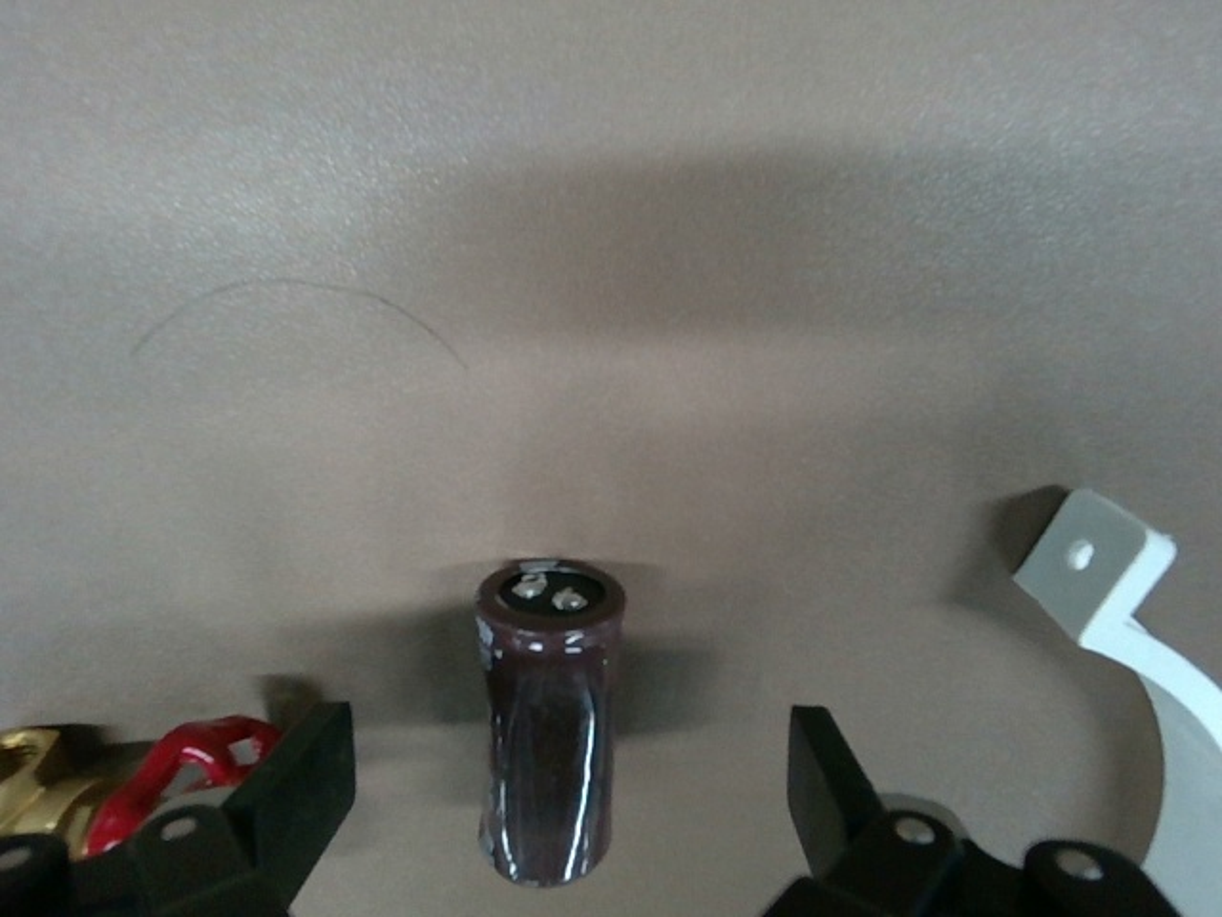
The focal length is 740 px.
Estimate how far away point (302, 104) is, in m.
0.13
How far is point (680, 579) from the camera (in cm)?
16.3
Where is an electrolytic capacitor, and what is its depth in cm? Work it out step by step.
Location: (550, 726)
Edge pixels: (489, 723), (613, 723)
Apparent size = 613 − 489 = 124 px
Real size ≈ 2.5 cm
Distance from the camera = focal length × real size ÷ apparent size = 740 × 2.5 ÷ 124 = 14.9 cm
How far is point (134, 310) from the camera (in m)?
0.14
